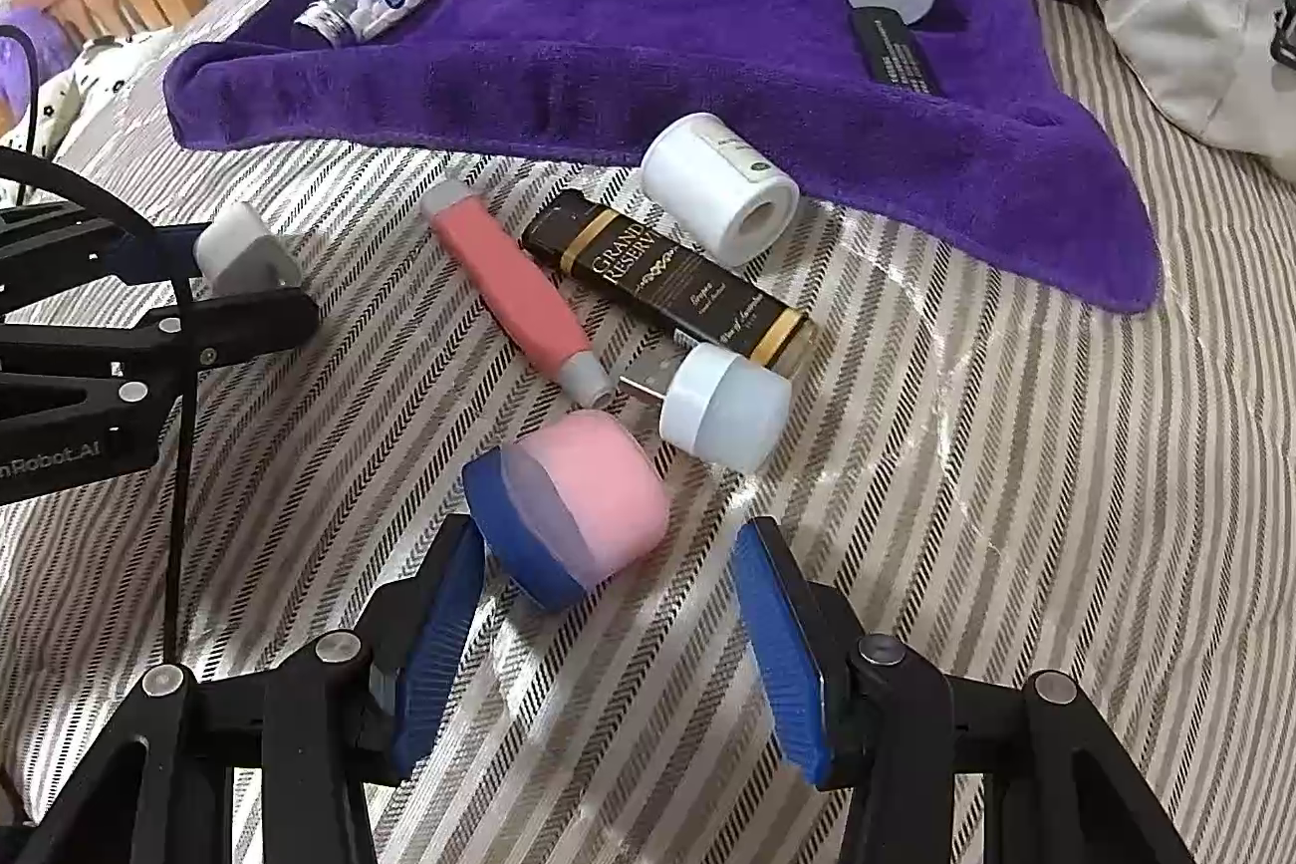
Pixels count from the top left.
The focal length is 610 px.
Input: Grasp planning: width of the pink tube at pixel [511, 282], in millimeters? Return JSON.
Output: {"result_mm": 16}
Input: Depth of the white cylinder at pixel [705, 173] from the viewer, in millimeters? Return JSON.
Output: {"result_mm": 139}
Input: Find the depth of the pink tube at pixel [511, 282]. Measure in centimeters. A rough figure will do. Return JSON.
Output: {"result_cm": 15}
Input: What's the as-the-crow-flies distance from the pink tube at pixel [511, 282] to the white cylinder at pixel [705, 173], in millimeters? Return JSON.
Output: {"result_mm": 55}
